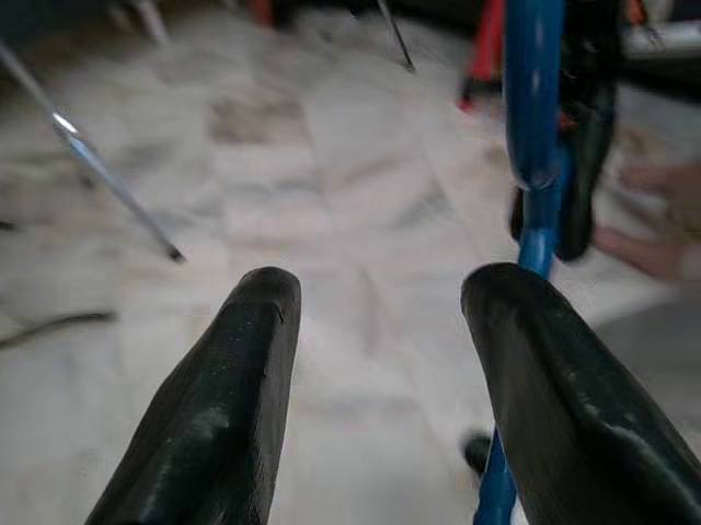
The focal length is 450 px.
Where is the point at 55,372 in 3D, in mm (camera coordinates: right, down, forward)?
(-633, 235, 936)

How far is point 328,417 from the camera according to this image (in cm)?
86.1

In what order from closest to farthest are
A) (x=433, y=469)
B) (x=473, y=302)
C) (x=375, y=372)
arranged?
(x=473, y=302) → (x=433, y=469) → (x=375, y=372)

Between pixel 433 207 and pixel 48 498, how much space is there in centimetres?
102.0

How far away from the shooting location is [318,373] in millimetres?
910

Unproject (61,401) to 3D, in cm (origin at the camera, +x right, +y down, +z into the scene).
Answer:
(-59.6, 28.6, 90.2)

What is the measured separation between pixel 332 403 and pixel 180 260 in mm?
530

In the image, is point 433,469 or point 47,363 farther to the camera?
point 47,363

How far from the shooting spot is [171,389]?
6.1cm

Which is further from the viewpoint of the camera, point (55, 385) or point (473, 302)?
point (55, 385)

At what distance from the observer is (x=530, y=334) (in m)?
0.07

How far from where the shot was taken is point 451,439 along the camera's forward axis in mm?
828

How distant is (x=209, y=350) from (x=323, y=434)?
2.760 feet

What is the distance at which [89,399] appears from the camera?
0.90 m

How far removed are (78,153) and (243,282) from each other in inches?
39.81

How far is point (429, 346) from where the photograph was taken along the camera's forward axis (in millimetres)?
937

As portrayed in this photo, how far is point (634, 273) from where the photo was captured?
1.06 m

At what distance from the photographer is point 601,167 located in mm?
201

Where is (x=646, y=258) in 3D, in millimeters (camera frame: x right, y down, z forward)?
(690, -7, 1052)

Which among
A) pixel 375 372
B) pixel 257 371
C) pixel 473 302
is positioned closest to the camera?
pixel 257 371

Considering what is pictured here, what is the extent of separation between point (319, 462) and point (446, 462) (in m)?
0.23

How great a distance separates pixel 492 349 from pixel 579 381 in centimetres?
2.8

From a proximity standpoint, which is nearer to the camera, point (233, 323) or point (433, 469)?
point (233, 323)
